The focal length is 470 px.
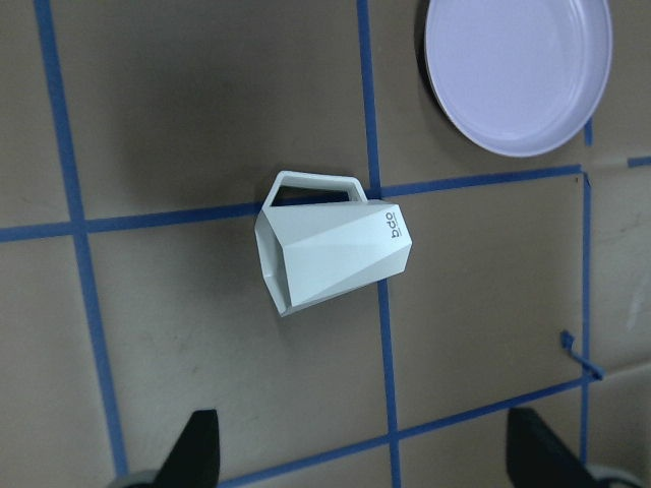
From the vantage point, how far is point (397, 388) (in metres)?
0.45

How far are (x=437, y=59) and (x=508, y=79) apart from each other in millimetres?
79

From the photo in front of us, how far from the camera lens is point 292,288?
325 mm

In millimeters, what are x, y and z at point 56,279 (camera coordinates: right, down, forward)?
(-200, 26, 344)

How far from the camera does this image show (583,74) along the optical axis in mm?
455

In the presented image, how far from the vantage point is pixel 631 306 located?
541 millimetres

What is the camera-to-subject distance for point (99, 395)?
1.198ft

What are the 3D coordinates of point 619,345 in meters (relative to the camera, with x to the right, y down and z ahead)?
(0.337, 0.118, 0.544)

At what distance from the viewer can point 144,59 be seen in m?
0.34

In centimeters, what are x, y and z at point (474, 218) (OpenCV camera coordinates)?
(14.0, -2.4, 45.4)

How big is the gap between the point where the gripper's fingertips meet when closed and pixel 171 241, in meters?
0.25

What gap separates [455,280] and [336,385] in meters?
0.15

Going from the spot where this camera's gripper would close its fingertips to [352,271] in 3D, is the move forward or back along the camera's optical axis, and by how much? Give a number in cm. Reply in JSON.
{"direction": "forward", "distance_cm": 18.4}

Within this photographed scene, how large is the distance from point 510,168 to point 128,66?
1.140 feet

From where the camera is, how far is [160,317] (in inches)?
14.64

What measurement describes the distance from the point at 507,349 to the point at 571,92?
26.5cm

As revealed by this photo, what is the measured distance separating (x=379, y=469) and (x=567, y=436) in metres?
0.24

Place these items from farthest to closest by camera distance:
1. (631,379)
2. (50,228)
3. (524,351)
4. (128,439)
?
1. (631,379)
2. (524,351)
3. (128,439)
4. (50,228)

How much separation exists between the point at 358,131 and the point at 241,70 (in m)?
0.11

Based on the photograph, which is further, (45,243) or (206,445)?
(45,243)

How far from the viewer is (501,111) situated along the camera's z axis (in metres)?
0.44

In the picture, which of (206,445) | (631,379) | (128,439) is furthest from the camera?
(631,379)

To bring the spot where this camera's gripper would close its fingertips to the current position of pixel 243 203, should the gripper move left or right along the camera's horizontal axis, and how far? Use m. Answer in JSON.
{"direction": "left", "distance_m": 0.082}

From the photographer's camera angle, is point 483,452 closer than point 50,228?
No

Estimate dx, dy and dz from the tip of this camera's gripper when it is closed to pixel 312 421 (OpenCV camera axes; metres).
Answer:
(-0.027, 0.104, 0.268)

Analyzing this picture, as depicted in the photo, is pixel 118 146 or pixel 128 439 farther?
pixel 128 439

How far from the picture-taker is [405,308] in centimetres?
44.4
